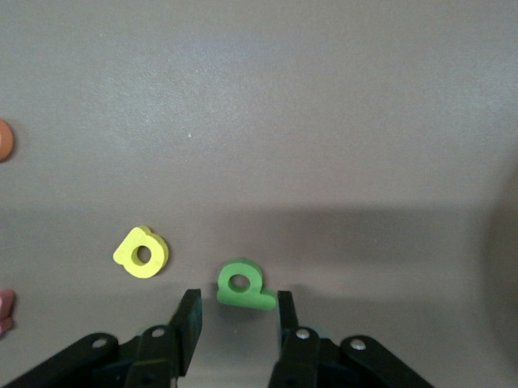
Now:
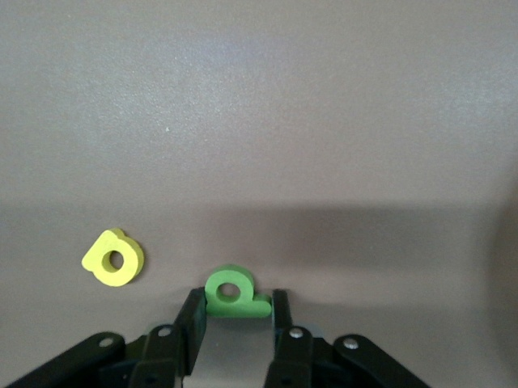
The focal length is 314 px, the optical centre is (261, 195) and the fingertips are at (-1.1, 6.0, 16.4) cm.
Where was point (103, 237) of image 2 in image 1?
[132, 233]
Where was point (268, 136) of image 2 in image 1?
[281, 140]
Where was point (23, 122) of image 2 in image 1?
[59, 130]
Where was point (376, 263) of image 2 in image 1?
[379, 256]
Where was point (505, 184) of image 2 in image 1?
[497, 182]
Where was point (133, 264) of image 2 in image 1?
[159, 257]
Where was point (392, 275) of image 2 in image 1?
[395, 268]
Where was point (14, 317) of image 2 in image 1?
[51, 306]
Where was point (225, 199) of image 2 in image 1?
[242, 198]
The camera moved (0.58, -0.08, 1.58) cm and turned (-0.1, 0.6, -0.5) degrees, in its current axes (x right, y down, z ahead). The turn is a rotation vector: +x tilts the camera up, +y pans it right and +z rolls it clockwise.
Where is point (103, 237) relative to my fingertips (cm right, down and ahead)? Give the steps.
In image 1: (132, 233)
Lens distortion: small
With the camera's turn undone = (132, 233) rotated by (0.1, -0.6, 0.5) degrees = (128, 231)
Disparity in x = 128 - 103 = 25 px
Pixels from centre = 128 - 261 = -133 px
Depth = (focal length * move right - pixels from centre * move ahead) / disparity = (314 * 0.58 - (-133) * 1.58) / 25 = (182.12 - (-210.14)) / 25 = 392.26 / 25 = 15.7 cm
Right of the camera = (x - centre x) * depth / focal length = (103 - 261) * 15.7 / 314 = -7.9 cm
Down from the camera = (y - centre y) * depth / focal length = (237 - 195) * 15.7 / 314 = 2.1 cm
From the fingertips = (right, down, depth) - fingertips = (-7.9, 2.1, 15.7) - (-1.1, 6.0, 16.4) = (-6.8, -3.9, -0.7) cm
Between the fingers? no
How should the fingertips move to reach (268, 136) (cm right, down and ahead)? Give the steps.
In image 1: (281, 140)
Lens distortion: small
With the camera's turn undone = (281, 140) rotated by (0.1, -0.6, 0.5) degrees = (278, 140)
Disparity in x = 278 - 268 = 10 px
Pixels from centre = 278 - 261 = 17 px
Depth = (focal length * move right - pixels from centre * move ahead) / disparity = (314 * 0.58 - 17 * 1.58) / 10 = (182.12 - 26.86) / 10 = 155.26 / 10 = 15.5 cm
Right of the camera = (x - centre x) * depth / focal length = (268 - 261) * 15.5 / 314 = 0.3 cm
Down from the camera = (y - centre y) * depth / focal length = (136 - 195) * 15.5 / 314 = -2.9 cm
From the fingertips = (right, down, depth) - fingertips = (0.3, -2.9, 15.5) - (-1.1, 6.0, 16.4) = (1.4, -8.9, -0.9) cm
Between the fingers? no
